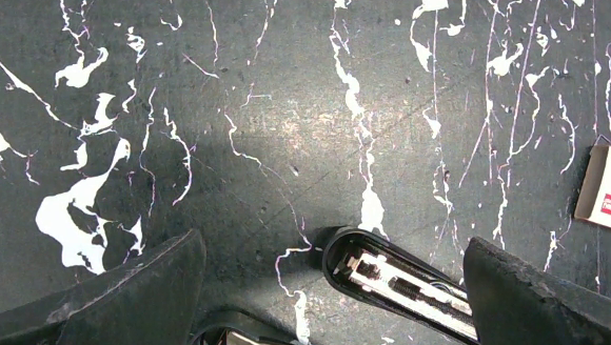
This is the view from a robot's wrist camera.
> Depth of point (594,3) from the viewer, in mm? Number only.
225
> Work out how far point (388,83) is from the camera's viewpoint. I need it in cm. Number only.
20.9
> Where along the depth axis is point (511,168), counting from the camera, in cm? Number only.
22.0
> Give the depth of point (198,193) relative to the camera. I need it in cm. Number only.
19.8
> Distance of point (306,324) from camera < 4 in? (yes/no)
no
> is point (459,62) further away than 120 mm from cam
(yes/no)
yes
